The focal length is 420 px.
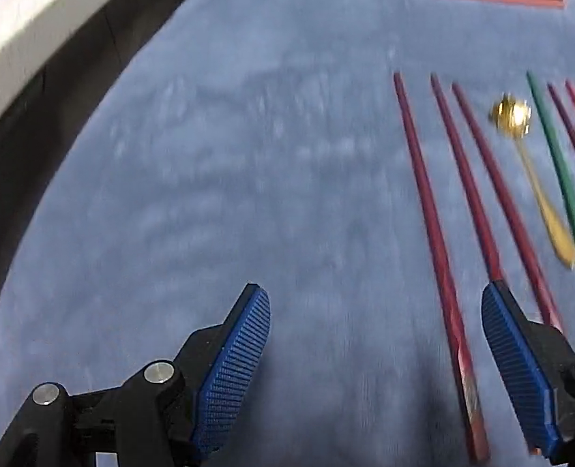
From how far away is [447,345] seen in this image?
173 mm

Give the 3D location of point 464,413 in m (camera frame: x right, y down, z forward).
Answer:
(0.071, 0.080, 0.156)

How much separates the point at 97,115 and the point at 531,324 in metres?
0.294

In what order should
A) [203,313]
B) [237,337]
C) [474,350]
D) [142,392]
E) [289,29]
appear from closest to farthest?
[142,392]
[237,337]
[474,350]
[203,313]
[289,29]

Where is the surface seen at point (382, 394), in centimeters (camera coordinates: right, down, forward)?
(3.7, 6.9, 16.7)

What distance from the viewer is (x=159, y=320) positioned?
19.4cm

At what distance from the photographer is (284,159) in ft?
0.773

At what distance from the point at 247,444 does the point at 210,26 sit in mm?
307

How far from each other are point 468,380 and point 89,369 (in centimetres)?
17.6

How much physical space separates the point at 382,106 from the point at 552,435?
0.227 metres

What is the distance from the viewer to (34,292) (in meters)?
0.207

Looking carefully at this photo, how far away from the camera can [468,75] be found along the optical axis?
10.37 inches

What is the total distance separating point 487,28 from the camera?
0.295m

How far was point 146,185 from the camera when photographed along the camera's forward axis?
23.6cm

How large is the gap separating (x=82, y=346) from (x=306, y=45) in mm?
253

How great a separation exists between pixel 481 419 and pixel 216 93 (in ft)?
0.816

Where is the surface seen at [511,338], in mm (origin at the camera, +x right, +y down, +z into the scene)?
(52, 27, 88)

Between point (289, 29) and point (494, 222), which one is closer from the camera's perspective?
point (494, 222)

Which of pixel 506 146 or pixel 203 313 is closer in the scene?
pixel 203 313

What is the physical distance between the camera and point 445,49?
28.0 cm

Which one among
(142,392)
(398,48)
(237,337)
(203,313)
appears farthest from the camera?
(398,48)

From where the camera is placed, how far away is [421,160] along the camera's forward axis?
226mm

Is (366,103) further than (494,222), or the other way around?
(366,103)
